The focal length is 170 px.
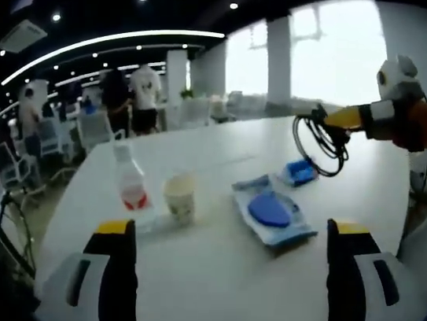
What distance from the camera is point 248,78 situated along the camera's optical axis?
3548mm

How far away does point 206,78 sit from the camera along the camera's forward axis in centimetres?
526.8

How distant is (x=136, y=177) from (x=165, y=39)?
5394mm

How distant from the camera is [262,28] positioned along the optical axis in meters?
2.67

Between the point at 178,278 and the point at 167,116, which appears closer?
the point at 178,278

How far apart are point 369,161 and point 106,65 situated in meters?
7.17

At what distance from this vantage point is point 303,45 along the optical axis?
1977mm

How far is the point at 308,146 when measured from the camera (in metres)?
0.69

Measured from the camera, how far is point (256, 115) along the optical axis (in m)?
2.63

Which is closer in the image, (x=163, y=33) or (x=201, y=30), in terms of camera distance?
(x=163, y=33)

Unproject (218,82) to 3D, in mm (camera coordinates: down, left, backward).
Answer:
(-2352, -133, -4705)

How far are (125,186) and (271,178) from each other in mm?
378

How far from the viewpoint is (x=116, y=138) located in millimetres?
1984

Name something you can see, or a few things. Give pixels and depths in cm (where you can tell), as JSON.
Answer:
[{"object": "small blue packet", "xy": [299, 171], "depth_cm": 44.5}, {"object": "pale paper cup", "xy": [180, 197], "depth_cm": 27.9}, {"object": "coiled black cable", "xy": [318, 140]}, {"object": "clear plastic bottle", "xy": [132, 180]}, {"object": "white table", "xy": [231, 297]}, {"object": "dark blue oval lid", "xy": [271, 212], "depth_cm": 31.1}]

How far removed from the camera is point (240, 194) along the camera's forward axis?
0.38 metres

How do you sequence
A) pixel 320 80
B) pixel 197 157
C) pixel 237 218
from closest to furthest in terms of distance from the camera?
pixel 237 218 → pixel 197 157 → pixel 320 80

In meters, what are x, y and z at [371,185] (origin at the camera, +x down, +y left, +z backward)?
(0.089, -0.483, -0.341)

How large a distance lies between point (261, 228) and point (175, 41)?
5629 millimetres
